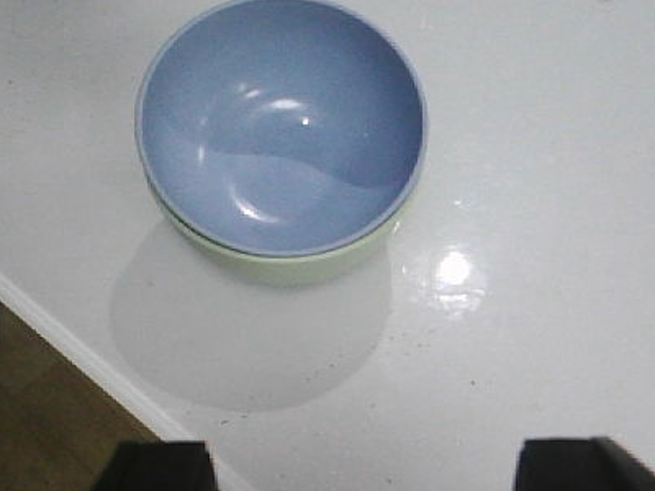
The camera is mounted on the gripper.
(1) Which has the lower depth value, pixel x=614, y=243 or pixel x=402, y=35?
Solution: pixel x=614, y=243
(2) Which has the larger depth value, pixel x=158, y=450 or pixel x=585, y=365?
Solution: pixel x=585, y=365
(3) At what distance from the camera does pixel x=218, y=305 appear? Measure in m. Just the number.
Solution: 0.406
